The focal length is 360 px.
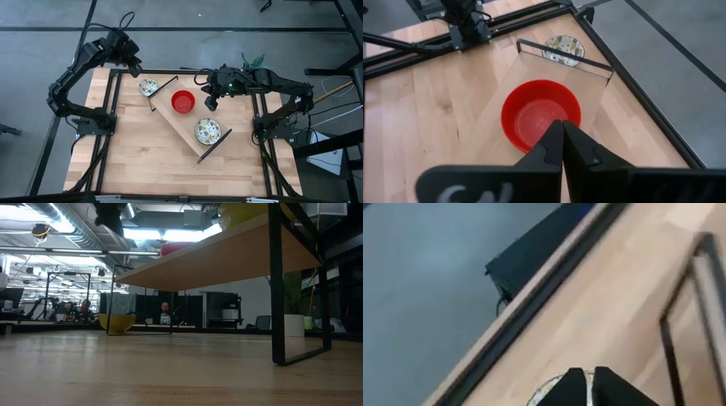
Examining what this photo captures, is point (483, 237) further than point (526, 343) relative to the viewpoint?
Yes

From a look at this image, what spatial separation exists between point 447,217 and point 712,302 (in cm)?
142.1

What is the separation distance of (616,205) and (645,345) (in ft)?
0.641

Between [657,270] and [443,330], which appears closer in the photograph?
[657,270]

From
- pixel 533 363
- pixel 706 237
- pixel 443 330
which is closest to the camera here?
pixel 706 237

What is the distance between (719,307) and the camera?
256mm

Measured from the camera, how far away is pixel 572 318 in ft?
1.447

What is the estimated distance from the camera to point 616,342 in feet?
1.395

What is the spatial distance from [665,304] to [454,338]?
103.2 cm

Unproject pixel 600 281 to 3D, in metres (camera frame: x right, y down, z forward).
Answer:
(0.071, -0.028, 0.454)

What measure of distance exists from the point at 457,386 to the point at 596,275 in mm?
219

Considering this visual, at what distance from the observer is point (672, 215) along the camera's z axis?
0.478 meters

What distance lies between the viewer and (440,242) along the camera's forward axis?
1.491 m

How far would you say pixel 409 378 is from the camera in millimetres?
1298

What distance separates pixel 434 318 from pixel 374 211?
0.594 m

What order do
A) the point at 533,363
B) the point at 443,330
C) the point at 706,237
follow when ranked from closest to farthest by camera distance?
the point at 706,237, the point at 533,363, the point at 443,330

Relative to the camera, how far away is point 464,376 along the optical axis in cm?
41.6

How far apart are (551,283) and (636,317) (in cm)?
11.2

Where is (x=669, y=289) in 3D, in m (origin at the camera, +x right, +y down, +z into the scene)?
(0.156, -0.018, 0.443)

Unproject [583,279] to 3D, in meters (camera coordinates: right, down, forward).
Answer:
(0.050, -0.031, 0.457)

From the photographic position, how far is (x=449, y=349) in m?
1.322

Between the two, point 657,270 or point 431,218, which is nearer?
point 657,270

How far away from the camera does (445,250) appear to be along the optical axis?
4.834 feet
